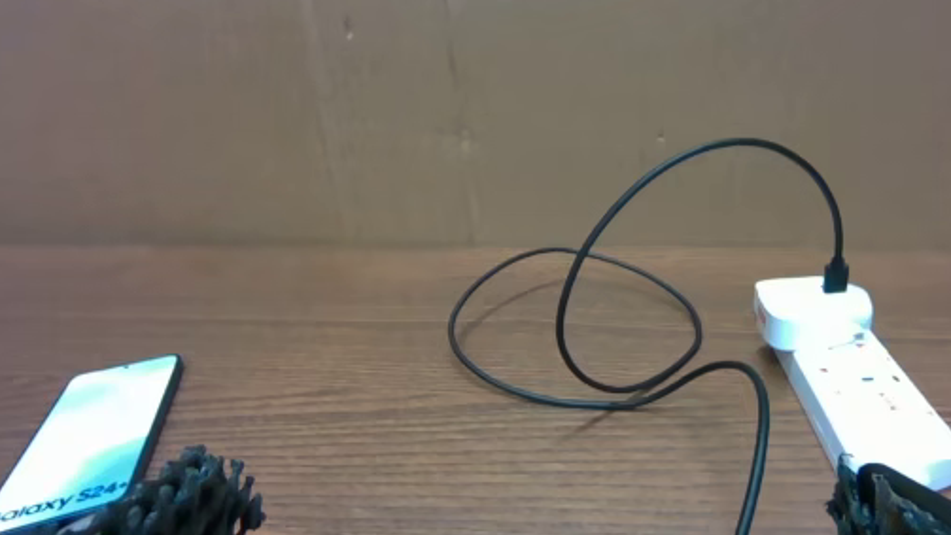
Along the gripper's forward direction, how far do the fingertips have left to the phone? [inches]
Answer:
8.2
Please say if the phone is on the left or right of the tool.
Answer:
left
